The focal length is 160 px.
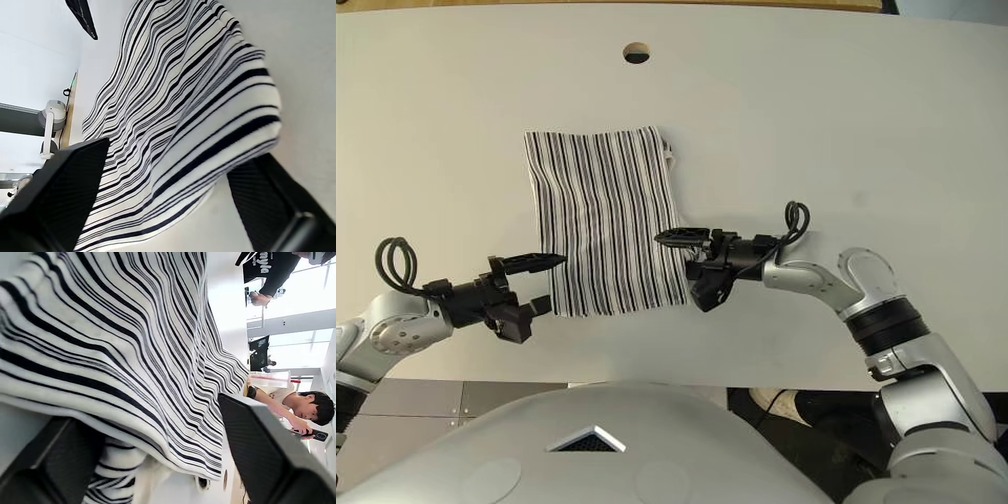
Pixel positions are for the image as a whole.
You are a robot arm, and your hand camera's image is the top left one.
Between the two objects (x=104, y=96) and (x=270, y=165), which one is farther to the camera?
(x=104, y=96)

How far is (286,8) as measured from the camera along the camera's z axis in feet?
0.29

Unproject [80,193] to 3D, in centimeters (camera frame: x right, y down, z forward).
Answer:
(-3.8, 2.5, 6.8)

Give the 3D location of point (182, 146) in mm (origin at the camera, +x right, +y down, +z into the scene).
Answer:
(10, 8, 112)

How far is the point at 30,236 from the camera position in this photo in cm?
4.6

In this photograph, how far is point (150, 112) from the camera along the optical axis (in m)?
0.17

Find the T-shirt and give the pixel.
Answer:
(189, 111)

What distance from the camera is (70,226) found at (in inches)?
2.41

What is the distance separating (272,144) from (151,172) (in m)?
0.10

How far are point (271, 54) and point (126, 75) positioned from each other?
19.1cm

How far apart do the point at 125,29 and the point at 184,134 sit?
0.22 metres

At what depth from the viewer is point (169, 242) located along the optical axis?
0.403 feet

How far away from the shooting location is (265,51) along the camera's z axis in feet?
0.31

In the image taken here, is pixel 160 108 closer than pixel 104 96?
Yes

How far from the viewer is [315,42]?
77 mm

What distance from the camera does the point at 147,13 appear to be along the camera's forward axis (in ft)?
0.65

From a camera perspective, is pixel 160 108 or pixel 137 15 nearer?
pixel 160 108
